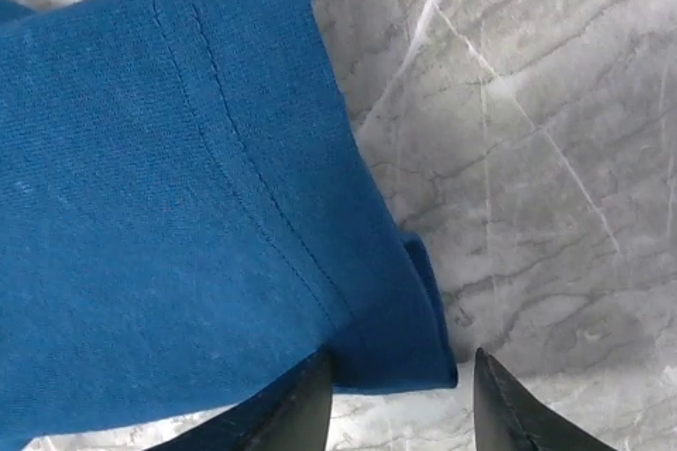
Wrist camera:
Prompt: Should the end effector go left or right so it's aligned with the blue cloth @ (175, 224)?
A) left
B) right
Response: A) left

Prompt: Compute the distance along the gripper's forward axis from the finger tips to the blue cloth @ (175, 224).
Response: 6 mm

